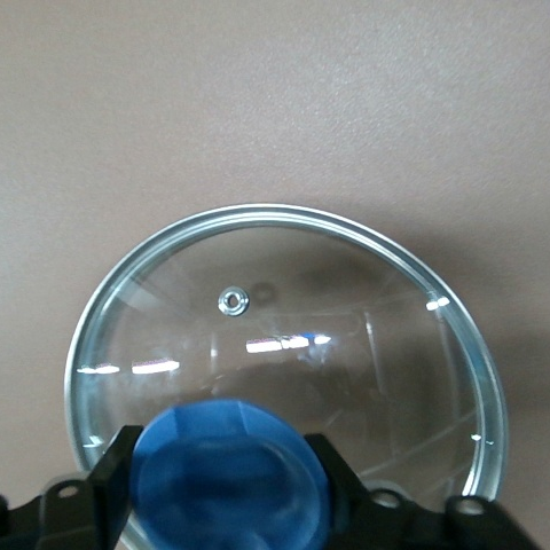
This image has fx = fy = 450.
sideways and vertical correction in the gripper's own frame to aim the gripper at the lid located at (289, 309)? right by 2.6cm and up by 4.6cm
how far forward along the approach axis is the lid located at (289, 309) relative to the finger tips 3.5cm
